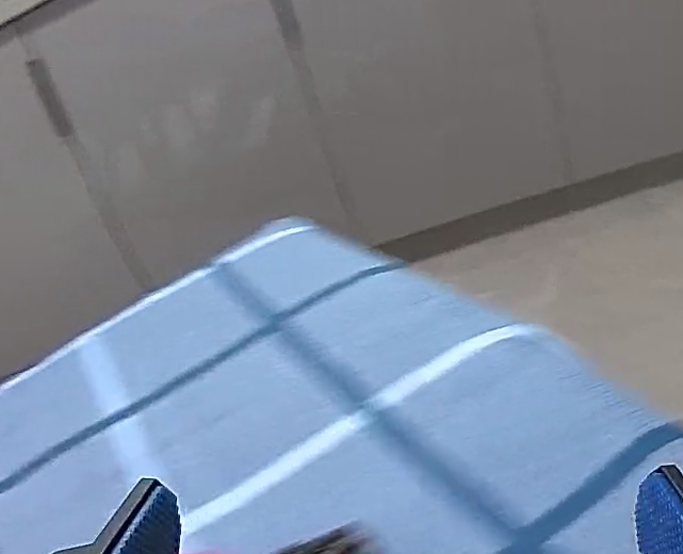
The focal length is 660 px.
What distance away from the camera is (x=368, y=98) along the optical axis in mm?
1113

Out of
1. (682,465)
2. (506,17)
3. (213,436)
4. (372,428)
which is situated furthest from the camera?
(506,17)

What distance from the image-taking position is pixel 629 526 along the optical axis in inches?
8.01

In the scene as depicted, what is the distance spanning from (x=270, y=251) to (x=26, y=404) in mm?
200

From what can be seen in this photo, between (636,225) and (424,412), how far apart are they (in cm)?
106.0

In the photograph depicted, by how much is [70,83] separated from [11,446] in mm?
852

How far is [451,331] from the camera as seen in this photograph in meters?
0.330

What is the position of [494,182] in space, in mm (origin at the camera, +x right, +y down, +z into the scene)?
(289, -181, 1220)

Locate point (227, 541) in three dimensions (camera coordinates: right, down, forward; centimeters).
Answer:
(-5.0, 11.0, 25.9)

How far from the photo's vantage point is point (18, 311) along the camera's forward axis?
1.257 metres

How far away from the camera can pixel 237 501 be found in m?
0.277

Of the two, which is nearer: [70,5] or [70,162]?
[70,5]

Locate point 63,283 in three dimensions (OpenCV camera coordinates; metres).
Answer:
(-0.557, 0.009, 1.237)

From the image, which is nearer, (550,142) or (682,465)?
(682,465)

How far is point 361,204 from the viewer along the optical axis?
121.8 centimetres

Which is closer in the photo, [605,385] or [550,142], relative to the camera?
[605,385]

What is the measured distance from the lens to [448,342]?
32.2 cm

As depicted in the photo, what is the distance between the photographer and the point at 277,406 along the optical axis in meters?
0.322

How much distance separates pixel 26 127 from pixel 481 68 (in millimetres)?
817

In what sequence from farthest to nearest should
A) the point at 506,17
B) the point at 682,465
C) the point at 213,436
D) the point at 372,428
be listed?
the point at 506,17 > the point at 213,436 > the point at 372,428 > the point at 682,465

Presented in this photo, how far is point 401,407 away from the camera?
294 millimetres

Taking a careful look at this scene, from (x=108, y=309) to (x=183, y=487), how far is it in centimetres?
106.3

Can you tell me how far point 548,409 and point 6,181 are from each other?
1.137 metres
